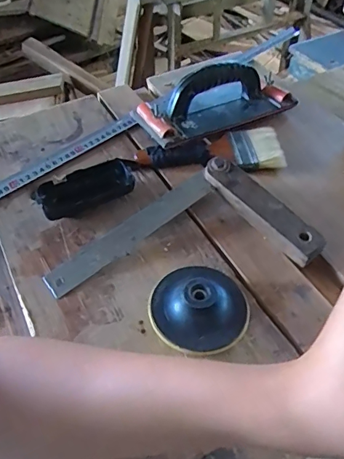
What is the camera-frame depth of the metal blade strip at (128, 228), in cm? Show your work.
Edges: (48, 288), (207, 183)
True span across the view ~ 20.4 cm
Span in the image = sqrt((207 - 48)**2 + (288 - 183)**2) = 191 px
Focal length ~ 440 px
Depth = focal length * true span / span in the image = 440 * 20.4 / 191 = 47.0 cm
